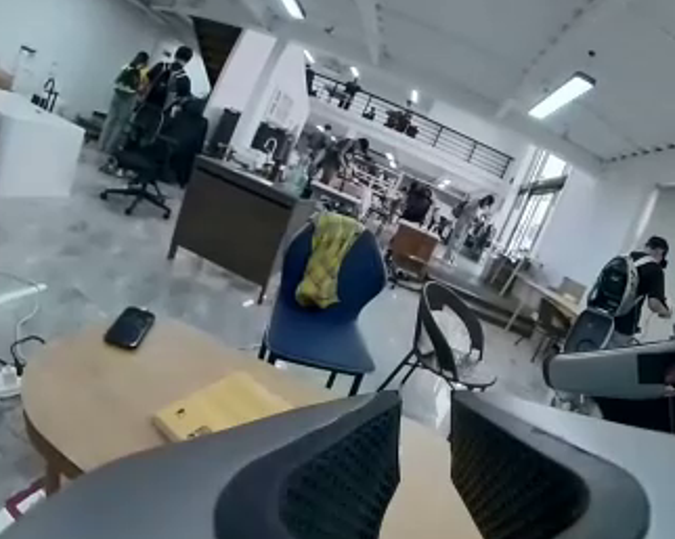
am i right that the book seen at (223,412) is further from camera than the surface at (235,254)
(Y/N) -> N
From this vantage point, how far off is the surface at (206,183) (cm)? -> 211.4
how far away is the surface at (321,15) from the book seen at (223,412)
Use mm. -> 4731
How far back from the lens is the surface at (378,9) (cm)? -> 291.1
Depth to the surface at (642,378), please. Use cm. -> 12.6
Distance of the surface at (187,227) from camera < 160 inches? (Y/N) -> Y
